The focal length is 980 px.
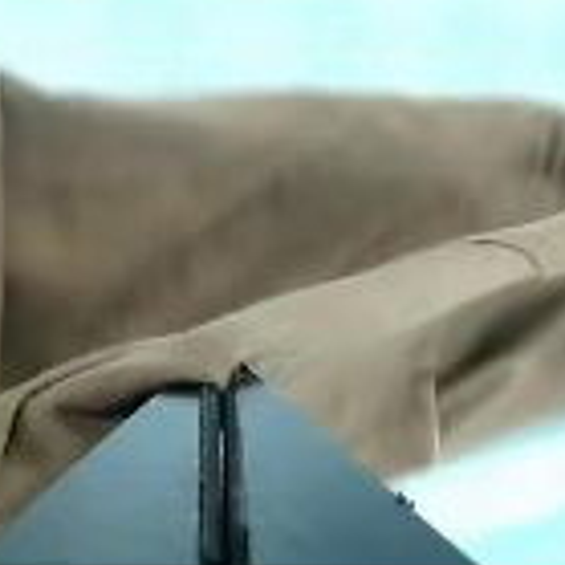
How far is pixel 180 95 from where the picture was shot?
0.315 m

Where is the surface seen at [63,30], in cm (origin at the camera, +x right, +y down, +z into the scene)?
(-6.5, -7.5, 28.5)

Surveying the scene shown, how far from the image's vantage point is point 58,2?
28.4 cm

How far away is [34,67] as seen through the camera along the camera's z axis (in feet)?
0.920

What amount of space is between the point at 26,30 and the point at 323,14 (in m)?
0.119

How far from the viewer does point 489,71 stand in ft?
1.361

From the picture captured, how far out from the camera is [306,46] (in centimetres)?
34.8

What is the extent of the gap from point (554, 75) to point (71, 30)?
0.802 feet

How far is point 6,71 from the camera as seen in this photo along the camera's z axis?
275 millimetres

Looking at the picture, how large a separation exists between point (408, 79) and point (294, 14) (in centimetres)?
6.2

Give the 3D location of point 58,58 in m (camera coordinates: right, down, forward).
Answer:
(-0.066, -0.066, 0.285)

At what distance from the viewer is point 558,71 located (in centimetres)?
44.6

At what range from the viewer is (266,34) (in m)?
0.336

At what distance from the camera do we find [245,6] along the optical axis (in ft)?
1.082

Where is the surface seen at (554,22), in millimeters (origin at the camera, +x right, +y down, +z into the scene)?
(123, -118, 443)
